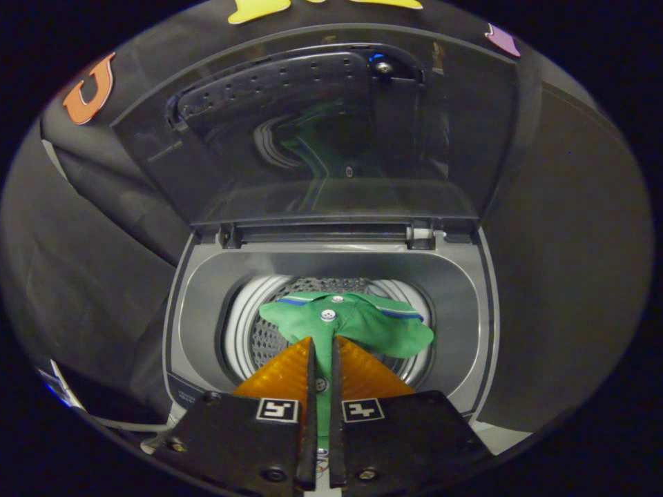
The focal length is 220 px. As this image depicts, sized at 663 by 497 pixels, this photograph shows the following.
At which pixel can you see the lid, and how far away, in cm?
[322, 131], 14.4 cm

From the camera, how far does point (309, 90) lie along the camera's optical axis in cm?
10.8

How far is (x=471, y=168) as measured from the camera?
6.05 inches

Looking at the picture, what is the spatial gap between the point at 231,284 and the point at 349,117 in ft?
0.825

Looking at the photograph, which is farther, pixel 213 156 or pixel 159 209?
pixel 159 209

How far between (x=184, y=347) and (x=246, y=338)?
0.082 meters

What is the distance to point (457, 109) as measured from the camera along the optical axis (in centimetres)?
11.0

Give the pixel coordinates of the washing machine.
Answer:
(329, 276)

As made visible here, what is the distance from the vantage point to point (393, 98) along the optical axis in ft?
0.370

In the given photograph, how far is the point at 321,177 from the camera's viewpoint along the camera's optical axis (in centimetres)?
18.5

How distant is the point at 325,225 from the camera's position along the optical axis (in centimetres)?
22.7

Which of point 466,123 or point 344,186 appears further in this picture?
point 344,186

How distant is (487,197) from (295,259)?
214mm

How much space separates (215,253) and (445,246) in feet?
0.828

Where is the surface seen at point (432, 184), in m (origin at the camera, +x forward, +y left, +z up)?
(0.178, -0.091, 0.066)

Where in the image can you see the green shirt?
(356, 324)

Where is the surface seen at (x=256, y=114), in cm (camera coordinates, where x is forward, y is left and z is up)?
(12.7, 5.4, 11.3)

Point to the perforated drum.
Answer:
[266, 342]

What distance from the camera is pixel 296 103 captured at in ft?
0.393

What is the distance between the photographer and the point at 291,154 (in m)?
0.164

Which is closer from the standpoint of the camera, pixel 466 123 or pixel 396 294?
pixel 466 123
